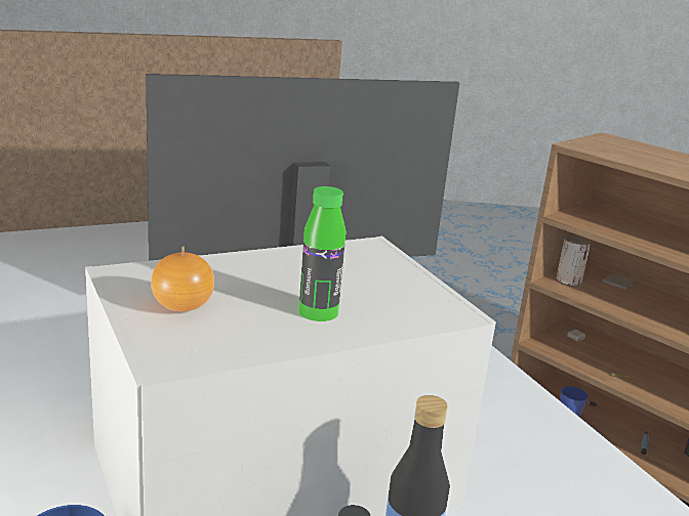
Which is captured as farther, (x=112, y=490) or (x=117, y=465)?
(x=112, y=490)

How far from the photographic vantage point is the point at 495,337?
288.6 cm

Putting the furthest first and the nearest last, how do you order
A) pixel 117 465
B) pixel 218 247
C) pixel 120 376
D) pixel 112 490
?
pixel 218 247
pixel 112 490
pixel 117 465
pixel 120 376

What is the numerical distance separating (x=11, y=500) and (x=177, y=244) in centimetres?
48.5

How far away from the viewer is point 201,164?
48.06 inches

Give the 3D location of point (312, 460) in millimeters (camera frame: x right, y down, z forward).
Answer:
(-34, 213, 812)

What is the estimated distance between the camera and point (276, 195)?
1285 millimetres

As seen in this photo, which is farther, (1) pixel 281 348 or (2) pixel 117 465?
(2) pixel 117 465

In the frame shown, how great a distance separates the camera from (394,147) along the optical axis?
132.6 centimetres

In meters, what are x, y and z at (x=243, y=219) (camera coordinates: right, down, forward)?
(-0.167, -0.064, 1.283)

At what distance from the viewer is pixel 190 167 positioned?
1.217 metres

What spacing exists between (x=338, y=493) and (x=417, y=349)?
0.609 ft

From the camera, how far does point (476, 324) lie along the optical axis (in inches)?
33.55

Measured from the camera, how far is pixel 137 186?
169.5 centimetres

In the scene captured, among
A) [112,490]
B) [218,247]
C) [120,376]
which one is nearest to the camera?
[120,376]

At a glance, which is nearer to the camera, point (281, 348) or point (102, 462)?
point (281, 348)

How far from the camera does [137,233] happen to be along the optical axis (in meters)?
1.663

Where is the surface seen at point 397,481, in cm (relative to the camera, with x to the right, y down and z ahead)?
(5.2, 22.0, 75.8)

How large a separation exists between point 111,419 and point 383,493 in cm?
31.6

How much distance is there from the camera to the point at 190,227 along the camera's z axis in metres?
1.256

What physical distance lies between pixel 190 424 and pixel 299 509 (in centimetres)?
18.4

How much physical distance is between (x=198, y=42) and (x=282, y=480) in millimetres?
1099

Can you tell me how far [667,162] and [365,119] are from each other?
877 millimetres
